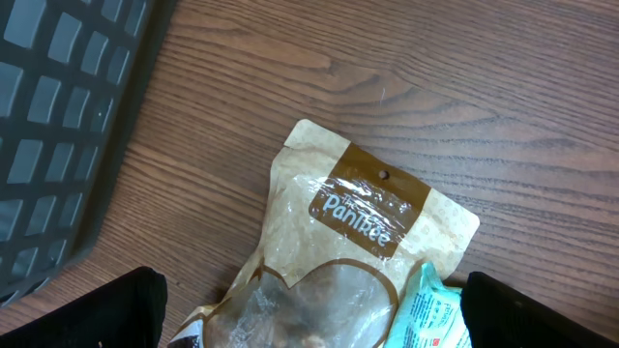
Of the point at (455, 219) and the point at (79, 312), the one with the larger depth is the point at (455, 219).
